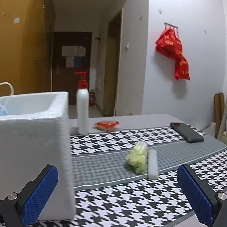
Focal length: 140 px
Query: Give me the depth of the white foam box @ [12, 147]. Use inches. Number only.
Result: 4.6
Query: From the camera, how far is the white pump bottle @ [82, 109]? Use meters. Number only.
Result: 0.437
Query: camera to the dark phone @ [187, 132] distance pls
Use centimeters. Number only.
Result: 48.9
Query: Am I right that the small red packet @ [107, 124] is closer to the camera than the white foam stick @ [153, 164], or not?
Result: No.
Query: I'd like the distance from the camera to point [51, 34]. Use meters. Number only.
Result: 2.968
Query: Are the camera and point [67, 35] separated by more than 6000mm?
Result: No.
